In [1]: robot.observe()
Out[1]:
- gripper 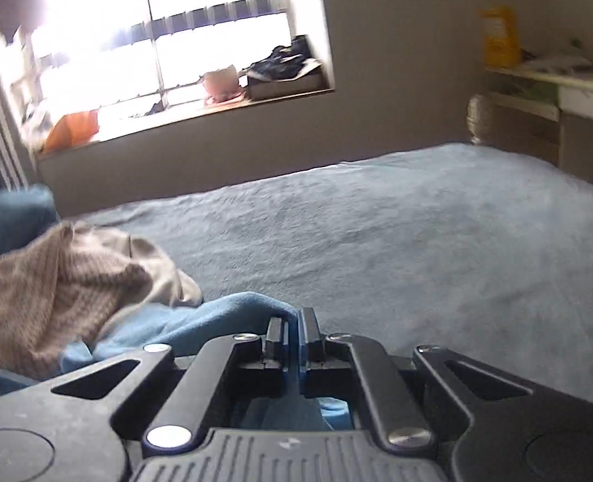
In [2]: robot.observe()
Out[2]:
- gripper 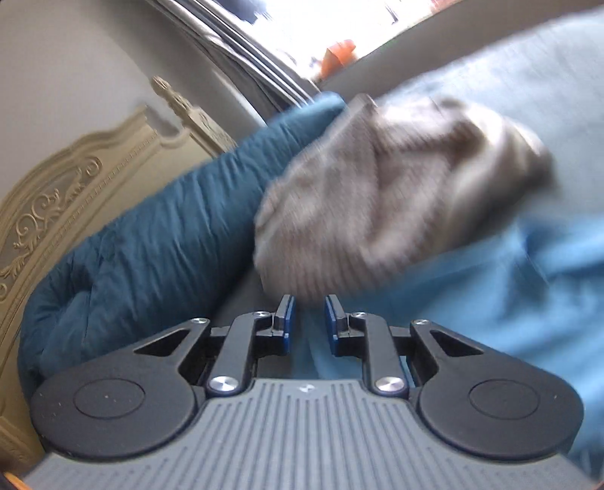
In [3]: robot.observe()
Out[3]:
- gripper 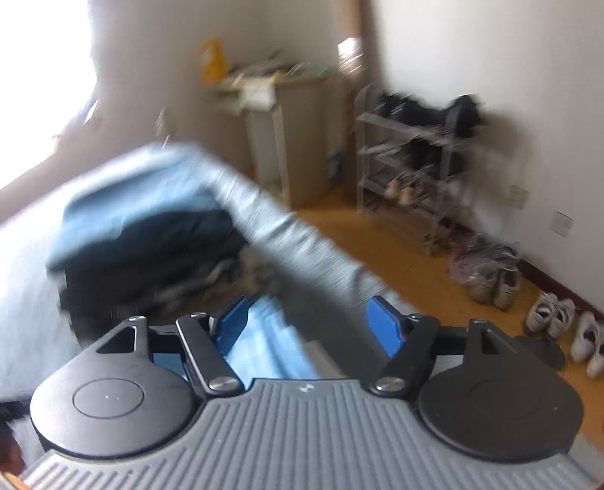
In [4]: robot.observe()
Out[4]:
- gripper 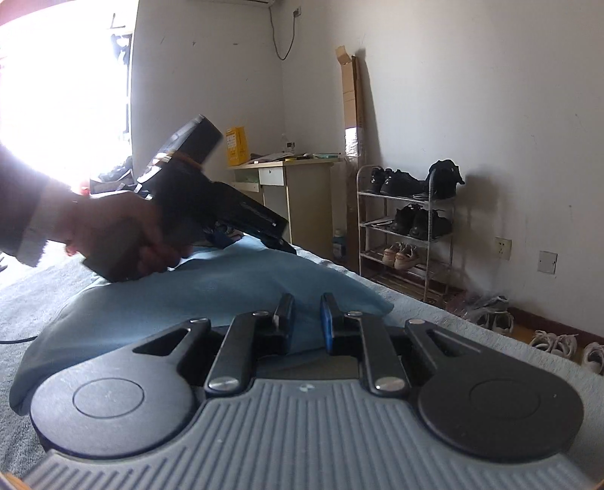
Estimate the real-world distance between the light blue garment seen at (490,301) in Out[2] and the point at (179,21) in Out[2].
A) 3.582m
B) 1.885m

B

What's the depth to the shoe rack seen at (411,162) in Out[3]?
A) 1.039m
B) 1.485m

A

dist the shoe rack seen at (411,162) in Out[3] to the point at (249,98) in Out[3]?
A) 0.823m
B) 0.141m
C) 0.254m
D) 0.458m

A

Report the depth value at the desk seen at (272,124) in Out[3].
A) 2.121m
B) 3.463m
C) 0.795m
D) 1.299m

D

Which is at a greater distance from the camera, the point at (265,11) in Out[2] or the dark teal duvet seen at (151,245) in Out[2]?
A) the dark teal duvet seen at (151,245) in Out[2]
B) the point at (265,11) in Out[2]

B

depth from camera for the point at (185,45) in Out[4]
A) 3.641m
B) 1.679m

B

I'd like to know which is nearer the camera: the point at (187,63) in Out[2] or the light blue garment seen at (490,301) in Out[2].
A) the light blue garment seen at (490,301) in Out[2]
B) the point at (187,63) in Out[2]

A

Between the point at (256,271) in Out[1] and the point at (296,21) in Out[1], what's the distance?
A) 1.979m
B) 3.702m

A

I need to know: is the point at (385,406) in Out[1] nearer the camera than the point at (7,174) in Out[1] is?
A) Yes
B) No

A

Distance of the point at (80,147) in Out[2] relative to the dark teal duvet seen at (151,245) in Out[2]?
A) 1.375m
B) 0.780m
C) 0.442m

B

